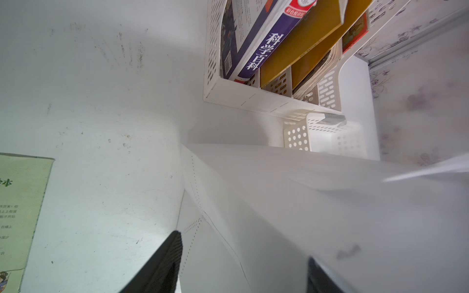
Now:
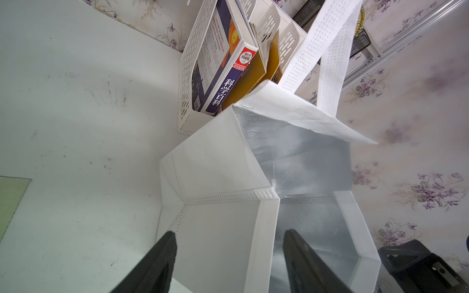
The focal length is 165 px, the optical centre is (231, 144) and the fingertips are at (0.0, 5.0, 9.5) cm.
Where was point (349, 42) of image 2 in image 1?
out of view
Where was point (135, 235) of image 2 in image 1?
[157, 216]
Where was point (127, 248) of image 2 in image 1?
[151, 229]
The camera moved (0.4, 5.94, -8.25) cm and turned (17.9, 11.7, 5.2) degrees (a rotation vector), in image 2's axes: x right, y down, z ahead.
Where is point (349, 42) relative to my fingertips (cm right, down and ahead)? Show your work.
Match in image 1: out of view, so can't triangulate
Depth ~ 15.8 cm
Right of the camera ~ 11.4 cm
Down from the camera ~ -9.2 cm
From the fingertips = (right, down, depth) - fingertips = (11.4, -9.2, 15.8) - (0.0, 5.0, 9.5) = (11.4, -14.2, 6.3) cm
If I closed now, would that point be between the fingertips? no
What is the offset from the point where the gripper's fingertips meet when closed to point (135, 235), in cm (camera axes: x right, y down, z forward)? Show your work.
Match in image 1: (157, 216)
Lens distortion: small
With the camera's turn undone = (157, 216) rotated by (-17.9, -11.7, -5.2) degrees = (98, 320)
Disparity in y = 320 - 235 = 85 px
Pixels from centre = 320 - 144 = 176 px
Depth = (focal length * move down - pixels from centre * move ahead) / disparity = (165 * 5.94 - 176 * (-8.25)) / 85 = (980.1 - (-1452)) / 85 = 2432.1 / 85 = 28.6 cm
Right of the camera ~ -16.7 cm
Down from the camera ~ 14.8 cm
From the fingertips = (right, down, depth) - fingertips = (-16.7, 14.8, 28.6) - (0.0, 5.0, 9.5) = (-16.7, 9.8, 19.1) cm
If I closed now, would that point be between the fingertips? no
